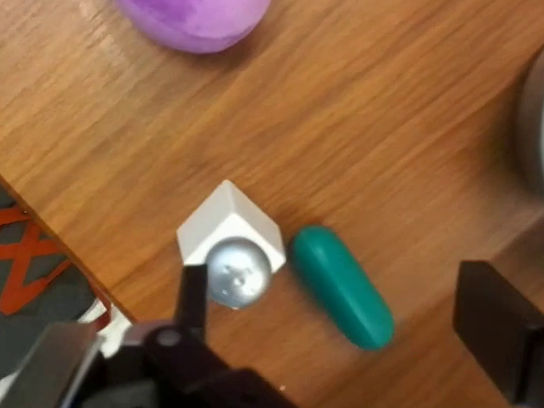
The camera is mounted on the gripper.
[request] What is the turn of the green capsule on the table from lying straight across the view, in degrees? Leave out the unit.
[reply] 52
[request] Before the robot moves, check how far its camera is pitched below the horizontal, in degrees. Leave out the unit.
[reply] 78
